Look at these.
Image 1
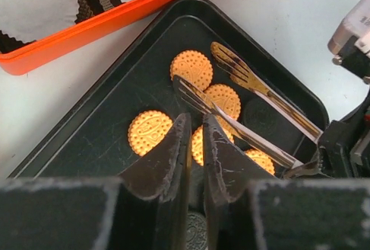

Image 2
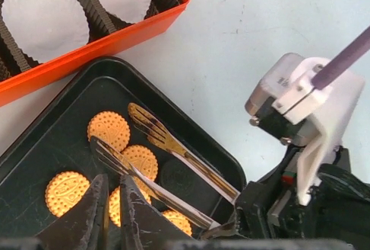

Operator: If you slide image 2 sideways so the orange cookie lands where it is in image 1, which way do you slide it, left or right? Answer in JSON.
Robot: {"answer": "right"}
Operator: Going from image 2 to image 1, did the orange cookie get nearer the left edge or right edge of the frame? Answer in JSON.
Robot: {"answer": "right edge"}
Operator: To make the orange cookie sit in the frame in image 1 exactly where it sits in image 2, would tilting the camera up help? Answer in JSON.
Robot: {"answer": "yes"}
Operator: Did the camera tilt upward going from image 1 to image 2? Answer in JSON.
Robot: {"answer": "yes"}
